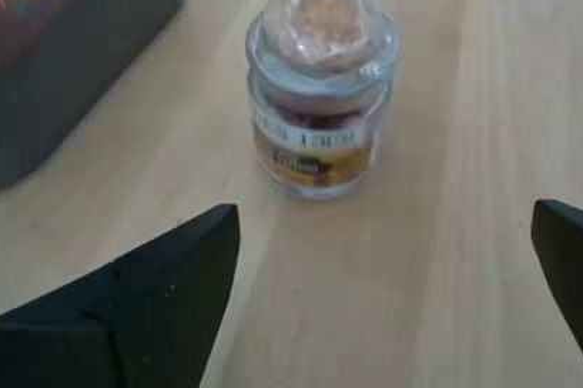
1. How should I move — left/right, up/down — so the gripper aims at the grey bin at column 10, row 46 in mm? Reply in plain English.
Move the gripper 95 mm to the left and 37 mm up.
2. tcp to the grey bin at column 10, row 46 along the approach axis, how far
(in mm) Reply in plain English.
Something like 22 mm.
